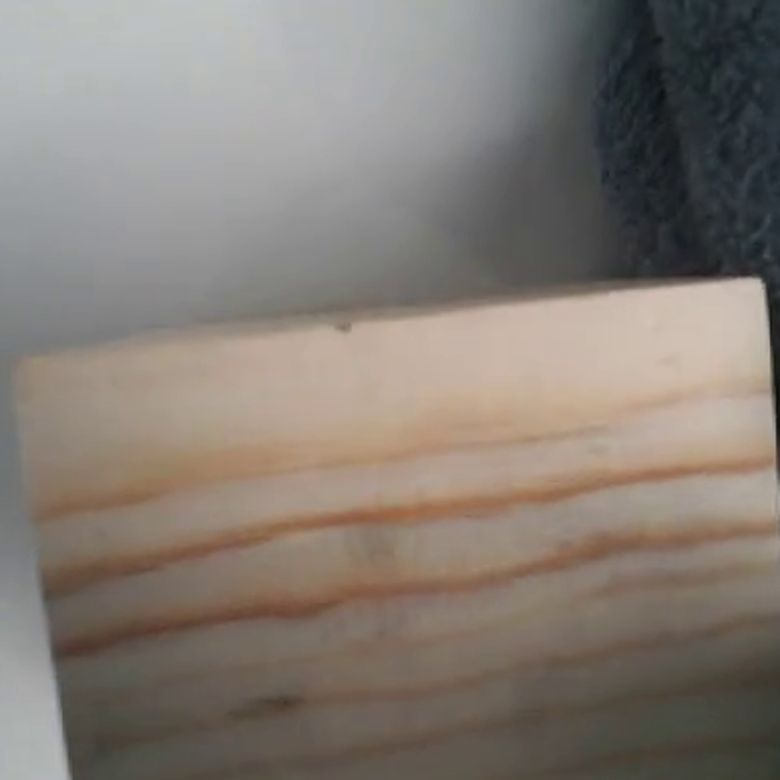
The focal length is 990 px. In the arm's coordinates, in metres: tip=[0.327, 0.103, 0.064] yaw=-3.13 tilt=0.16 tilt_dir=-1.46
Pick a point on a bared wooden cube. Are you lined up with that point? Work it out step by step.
Bared wooden cube: pixel (403, 606)
Where the gripper would land: (395, 719)
Offset right in the picture ≈ 0.000 m
Offset up in the picture ≈ 0.019 m
Picture right, in the arm's axes = (cos(yaw), sin(yaw)) = (cos(-3.13), sin(-3.13)) = (-1.000, -0.012)
Picture up, in the arm's axes = (-sin(yaw), cos(yaw)) = (0.012, -1.000)
Move = offset right × picture right + offset up × picture up = 0.000 × (-1.000, -0.012) + 0.019 × (0.012, -1.000) = (0.000, -0.019) m
Target = tip + move = (0.327, 0.103) + (0.000, -0.019) = (0.327, 0.084) m
Length of the move = √(0.000² + (-0.019)²) = 0.019 m
Lined up (within 0.02 m)? 0.019 < 0.02, so yes
